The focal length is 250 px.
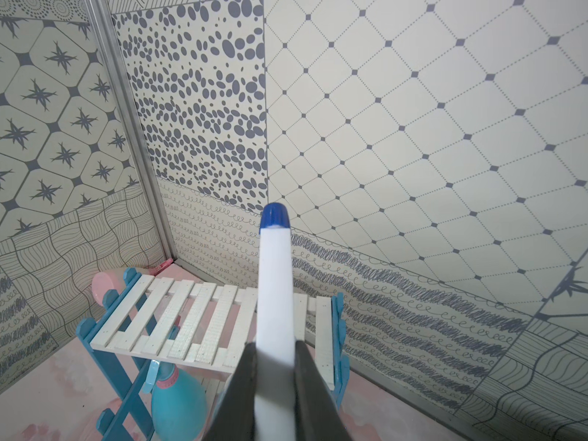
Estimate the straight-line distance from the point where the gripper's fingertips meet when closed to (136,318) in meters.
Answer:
0.276

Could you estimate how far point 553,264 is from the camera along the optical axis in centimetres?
31.5

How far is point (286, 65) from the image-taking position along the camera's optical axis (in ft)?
1.150

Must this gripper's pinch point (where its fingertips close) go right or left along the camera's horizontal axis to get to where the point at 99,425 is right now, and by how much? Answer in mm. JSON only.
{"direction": "left", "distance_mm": 240}

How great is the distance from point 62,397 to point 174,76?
0.629 meters

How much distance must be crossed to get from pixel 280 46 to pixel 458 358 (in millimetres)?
532

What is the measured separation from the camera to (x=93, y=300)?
2.034ft

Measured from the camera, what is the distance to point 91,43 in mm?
473

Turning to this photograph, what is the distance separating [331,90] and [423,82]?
0.109 metres

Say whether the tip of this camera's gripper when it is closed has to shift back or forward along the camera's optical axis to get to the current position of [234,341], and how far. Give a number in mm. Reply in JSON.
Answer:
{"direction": "forward", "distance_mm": 180}

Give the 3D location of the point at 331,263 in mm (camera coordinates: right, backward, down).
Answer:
(68, -477, 75)

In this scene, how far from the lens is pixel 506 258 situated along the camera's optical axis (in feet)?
1.094

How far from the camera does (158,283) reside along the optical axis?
1.089 feet

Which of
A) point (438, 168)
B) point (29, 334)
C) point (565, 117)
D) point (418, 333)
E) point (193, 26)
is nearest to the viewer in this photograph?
point (565, 117)

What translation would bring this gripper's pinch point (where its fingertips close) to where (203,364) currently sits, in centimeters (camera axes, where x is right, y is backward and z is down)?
(-9.0, -16.2, 9.4)

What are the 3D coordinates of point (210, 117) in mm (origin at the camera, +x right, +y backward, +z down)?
(-162, -461, -187)

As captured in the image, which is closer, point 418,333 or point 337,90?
point 337,90

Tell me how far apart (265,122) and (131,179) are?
17.72 inches

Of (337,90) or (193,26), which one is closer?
(337,90)

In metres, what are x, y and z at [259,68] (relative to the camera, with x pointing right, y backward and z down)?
(-0.054, -0.372, -0.218)

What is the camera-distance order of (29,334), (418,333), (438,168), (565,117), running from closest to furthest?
(565,117) < (438,168) < (418,333) < (29,334)

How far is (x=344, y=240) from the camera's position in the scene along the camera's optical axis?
439 mm

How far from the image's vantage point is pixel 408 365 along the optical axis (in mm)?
500

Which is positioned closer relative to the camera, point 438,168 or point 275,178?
point 438,168

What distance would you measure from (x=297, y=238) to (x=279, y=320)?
40.5 centimetres

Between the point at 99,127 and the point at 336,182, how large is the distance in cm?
55.0

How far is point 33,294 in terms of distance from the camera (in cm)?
49.6
